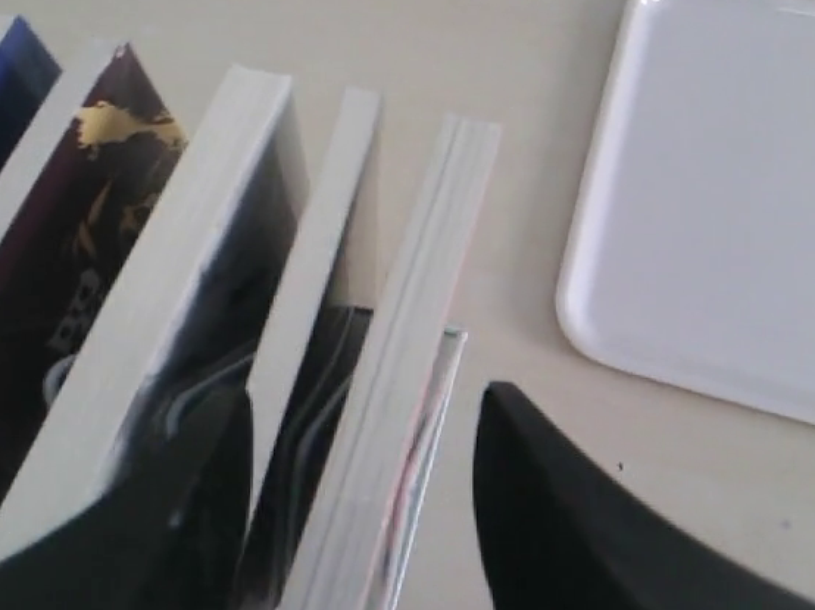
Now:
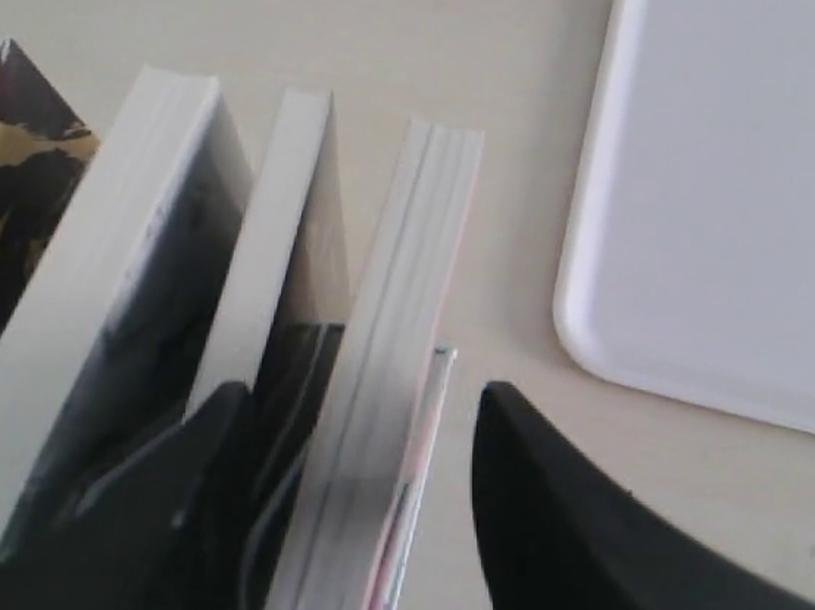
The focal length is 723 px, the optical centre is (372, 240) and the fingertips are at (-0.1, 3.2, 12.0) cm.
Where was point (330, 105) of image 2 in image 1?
[381, 102]
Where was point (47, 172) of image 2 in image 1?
[142, 150]
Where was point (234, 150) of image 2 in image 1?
[294, 144]
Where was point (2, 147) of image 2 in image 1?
[112, 126]
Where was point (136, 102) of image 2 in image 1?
[225, 94]
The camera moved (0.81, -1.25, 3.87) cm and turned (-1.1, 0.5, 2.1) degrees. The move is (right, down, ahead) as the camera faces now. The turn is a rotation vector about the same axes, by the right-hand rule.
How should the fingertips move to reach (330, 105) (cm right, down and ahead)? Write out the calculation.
Same point in image 1: (381, 102)
Lens distortion: small
Without the rotation = (381, 102) rotated by (1.1, -0.5, -2.1) degrees = (369, 87)
Shift in x = 369 − 330 = 39 px
Pixels from centre = 369 − 372 = -3 px
Depth = (focal length × move right − pixels from centre × move ahead) ÷ shift = (723 × 0.81 − (-3) × 3.87) ÷ 39 = (585.63 − (-11.61)) ÷ 39 = 597.24 ÷ 39 = 15.3 cm
Right of the camera = (x − centre x) × depth ÷ focal length = (330 − 372) × 15.3 ÷ 723 = -0.9 cm
Down from the camera = (y − centre y) × depth ÷ focal length = (105 − 240) × 15.3 ÷ 723 = -2.9 cm
From the fingertips = (right, down, depth) − fingertips = (-0.9, -2.9, 15.3) − (-0.1, 3.2, 12.0) = (-0.8, -6.1, 3.3) cm
Between the fingers? no
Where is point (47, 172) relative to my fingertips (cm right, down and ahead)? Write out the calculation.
Same point in image 1: (142, 150)
Lens distortion: small
Without the rotation = (142, 150) rotated by (1.1, -0.5, -2.1) degrees = (131, 144)
Shift in x = 131 − 47 = 84 px
Pixels from centre = 131 − 372 = -241 px
Depth = (focal length × move right − pixels from centre × move ahead) ÷ shift = (723 × 0.81 − (-241) × 3.87) ÷ 84 = (585.63 − (-932.67)) ÷ 84 = 1518.3 ÷ 84 = 18.1 cm
Right of the camera = (x − centre x) × depth ÷ focal length = (47 − 372) × 18.1 ÷ 723 = -8.1 cm
Down from the camera = (y − centre y) × depth ÷ focal length = (172 − 240) × 18.1 ÷ 723 = -1.7 cm
From the fingertips = (right, down, depth) − fingertips = (-8.1, -1.7, 18.1) − (-0.1, 3.2, 12.0) = (-8.0, -4.9, 6.1) cm
Between the fingers? no
